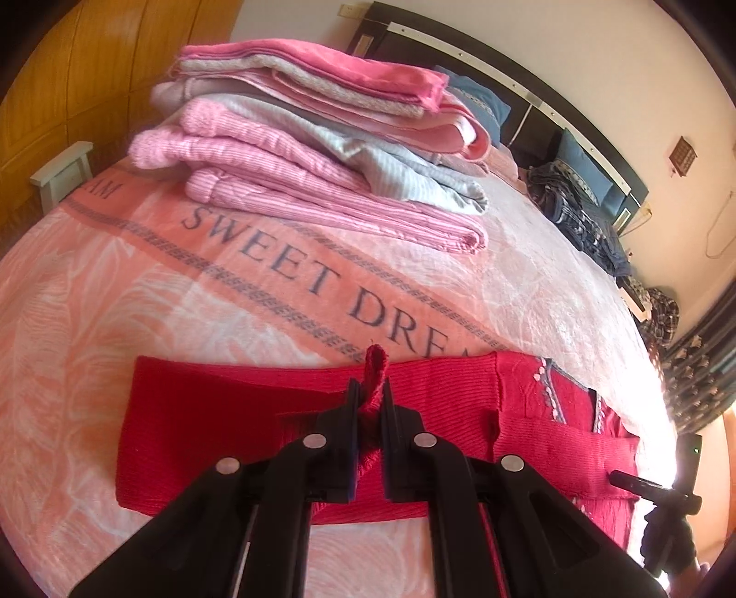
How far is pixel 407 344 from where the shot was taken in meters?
0.273

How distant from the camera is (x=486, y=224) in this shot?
0.541 m

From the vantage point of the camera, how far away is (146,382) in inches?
6.03

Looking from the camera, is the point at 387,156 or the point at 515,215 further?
the point at 515,215

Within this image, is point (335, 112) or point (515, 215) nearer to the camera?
point (335, 112)

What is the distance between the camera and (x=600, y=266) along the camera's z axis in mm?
974

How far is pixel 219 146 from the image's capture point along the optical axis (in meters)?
0.219

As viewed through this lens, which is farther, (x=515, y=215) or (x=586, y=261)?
(x=586, y=261)

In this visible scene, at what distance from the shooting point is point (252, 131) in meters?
0.221

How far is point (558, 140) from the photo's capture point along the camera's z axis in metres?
1.050

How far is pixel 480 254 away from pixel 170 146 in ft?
1.553

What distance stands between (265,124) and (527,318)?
1.459ft

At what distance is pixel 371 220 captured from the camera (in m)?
0.337

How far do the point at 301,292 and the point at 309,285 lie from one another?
0.012 metres

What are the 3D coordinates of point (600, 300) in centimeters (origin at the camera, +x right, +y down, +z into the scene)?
(73.1, -3.9, 66.1)

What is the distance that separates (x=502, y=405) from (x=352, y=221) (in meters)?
0.273

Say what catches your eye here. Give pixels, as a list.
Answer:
- white stool (65, 170)
- headboard (506, 83)

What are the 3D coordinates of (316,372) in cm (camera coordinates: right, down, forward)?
(-3.9, 4.6, 21.6)
